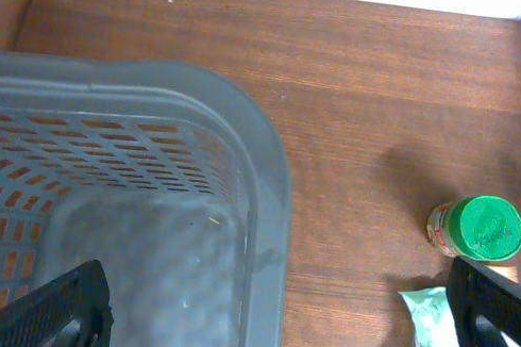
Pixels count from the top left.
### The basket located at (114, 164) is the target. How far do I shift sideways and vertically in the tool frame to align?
left by 14.7 cm, then down by 6.9 cm

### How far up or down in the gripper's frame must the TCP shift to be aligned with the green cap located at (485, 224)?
down by 14.6 cm

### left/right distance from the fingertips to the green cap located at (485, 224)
right by 21.2 cm

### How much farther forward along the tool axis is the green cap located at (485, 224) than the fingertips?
21.7 cm

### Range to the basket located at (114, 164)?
30.6 cm

